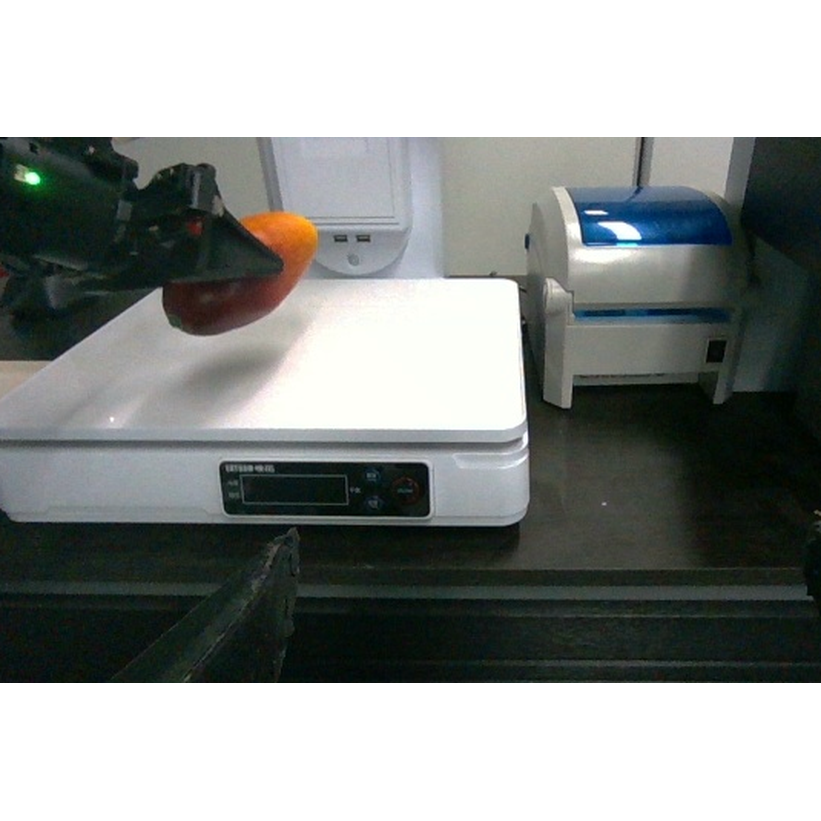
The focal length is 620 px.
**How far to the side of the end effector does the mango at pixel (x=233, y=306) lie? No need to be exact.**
left 7 inches

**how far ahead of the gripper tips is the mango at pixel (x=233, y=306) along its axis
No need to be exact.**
11 inches

